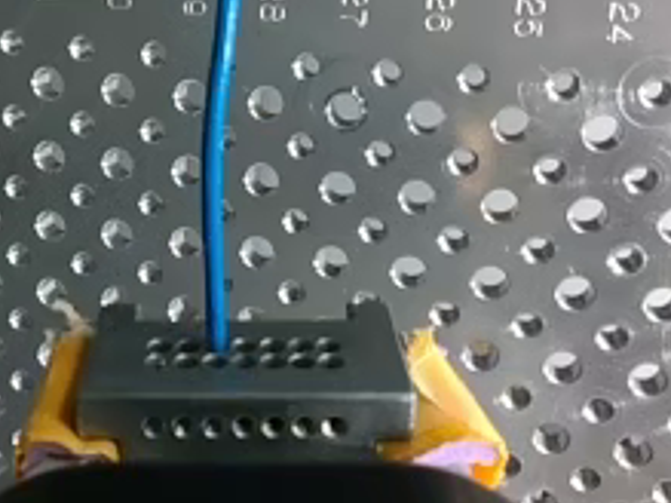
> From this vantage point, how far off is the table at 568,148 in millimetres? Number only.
226
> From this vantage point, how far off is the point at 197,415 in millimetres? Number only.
103
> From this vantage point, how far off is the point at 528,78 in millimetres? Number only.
222
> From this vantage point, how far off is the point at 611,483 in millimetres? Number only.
251
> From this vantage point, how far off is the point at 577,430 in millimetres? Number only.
248
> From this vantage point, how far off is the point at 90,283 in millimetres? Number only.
256
